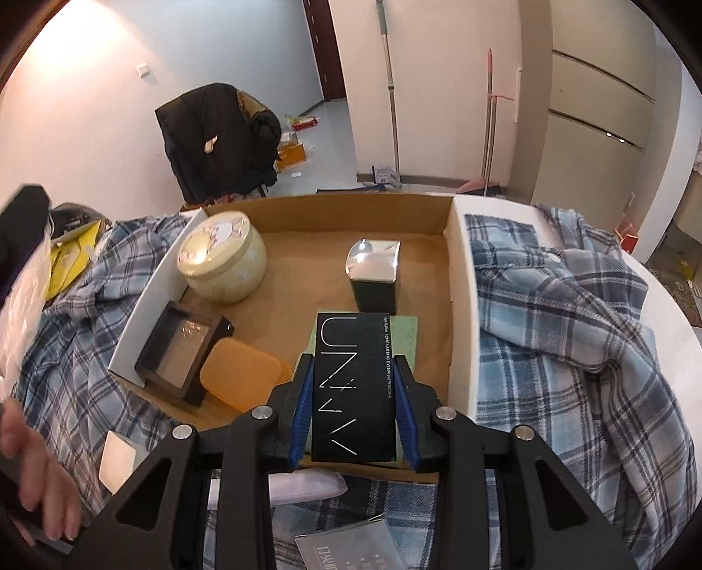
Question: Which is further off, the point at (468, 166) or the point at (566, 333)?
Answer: The point at (468, 166)

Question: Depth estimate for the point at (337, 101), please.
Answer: 332 centimetres

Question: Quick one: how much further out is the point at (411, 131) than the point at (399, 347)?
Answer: 110 centimetres

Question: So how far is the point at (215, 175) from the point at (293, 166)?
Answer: 93 centimetres

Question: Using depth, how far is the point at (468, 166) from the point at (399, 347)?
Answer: 153 centimetres

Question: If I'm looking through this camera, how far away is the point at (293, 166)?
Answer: 199 centimetres

